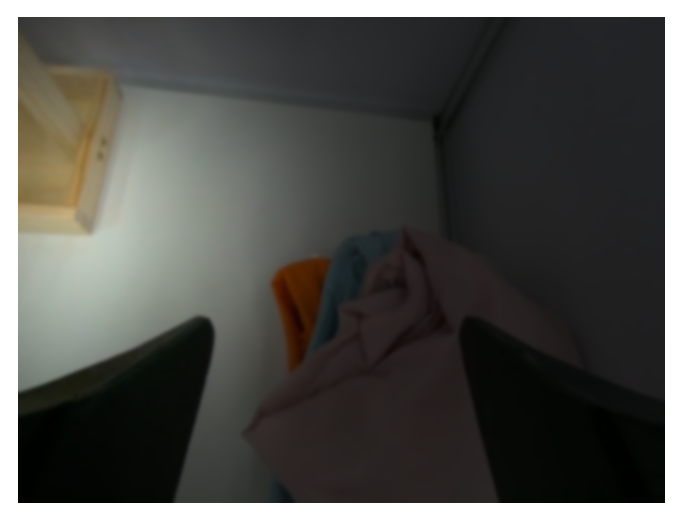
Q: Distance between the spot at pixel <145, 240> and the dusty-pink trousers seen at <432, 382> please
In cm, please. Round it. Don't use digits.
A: forty-five centimetres
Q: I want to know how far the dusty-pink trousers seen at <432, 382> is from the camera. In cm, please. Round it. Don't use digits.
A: twenty-eight centimetres
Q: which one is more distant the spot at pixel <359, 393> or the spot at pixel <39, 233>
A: the spot at pixel <39, 233>
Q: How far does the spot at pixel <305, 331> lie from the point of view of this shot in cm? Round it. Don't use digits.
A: forty-two centimetres
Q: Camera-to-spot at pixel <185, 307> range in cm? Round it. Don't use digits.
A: fifty-four centimetres
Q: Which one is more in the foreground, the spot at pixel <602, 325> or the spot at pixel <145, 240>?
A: the spot at pixel <602, 325>
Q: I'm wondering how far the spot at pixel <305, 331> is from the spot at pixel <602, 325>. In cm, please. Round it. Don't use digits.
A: twenty-eight centimetres
